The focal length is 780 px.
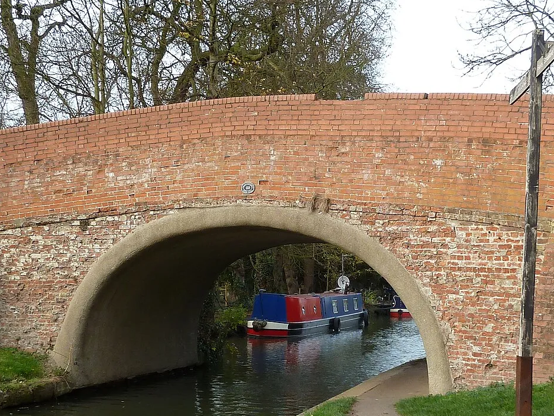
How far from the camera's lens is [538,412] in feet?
22.0

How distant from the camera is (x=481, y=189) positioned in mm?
9721

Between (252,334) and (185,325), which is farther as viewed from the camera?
(252,334)

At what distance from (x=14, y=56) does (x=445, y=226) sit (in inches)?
461

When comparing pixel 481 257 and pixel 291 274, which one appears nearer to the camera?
pixel 481 257

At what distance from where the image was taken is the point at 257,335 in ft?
79.2

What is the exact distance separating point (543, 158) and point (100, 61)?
12.0 meters

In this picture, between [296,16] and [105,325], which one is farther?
[296,16]

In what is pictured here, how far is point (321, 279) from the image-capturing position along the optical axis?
36631 mm

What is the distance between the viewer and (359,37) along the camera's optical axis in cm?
2088

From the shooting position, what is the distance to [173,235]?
38.9ft

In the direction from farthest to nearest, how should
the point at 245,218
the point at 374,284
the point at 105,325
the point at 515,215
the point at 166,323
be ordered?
the point at 374,284, the point at 166,323, the point at 105,325, the point at 245,218, the point at 515,215

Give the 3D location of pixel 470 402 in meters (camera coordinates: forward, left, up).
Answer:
(7.92, -2.03, -2.03)

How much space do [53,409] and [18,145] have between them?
443 centimetres

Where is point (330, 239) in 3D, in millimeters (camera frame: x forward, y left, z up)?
(10761, -744, -448)

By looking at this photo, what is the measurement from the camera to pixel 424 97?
1022cm

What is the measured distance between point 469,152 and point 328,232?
2.15 m

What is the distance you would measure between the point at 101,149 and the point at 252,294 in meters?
17.3

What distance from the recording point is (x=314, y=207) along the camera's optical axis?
1077 centimetres

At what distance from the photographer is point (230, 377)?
16.2 m

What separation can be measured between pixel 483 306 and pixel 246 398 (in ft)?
18.0

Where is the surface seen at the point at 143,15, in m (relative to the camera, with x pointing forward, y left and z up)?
(18.41, 3.03, 4.37)

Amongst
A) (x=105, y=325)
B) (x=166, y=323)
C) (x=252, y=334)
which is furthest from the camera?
(x=252, y=334)
